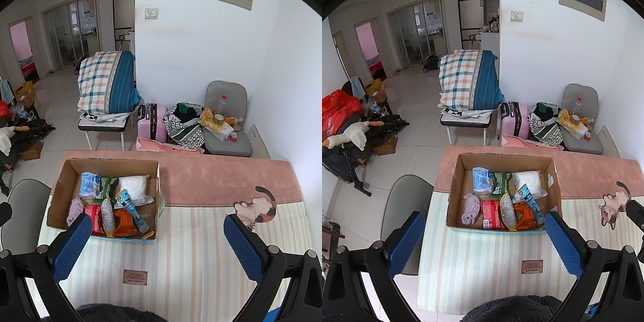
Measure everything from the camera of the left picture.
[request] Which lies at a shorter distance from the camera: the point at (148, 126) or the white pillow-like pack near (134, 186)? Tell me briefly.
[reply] The nearer one is the white pillow-like pack near (134, 186).
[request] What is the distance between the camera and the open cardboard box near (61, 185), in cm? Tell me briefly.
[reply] Looks like 47.2cm.
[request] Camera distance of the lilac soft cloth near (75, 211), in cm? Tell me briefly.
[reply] 45.9cm or so.
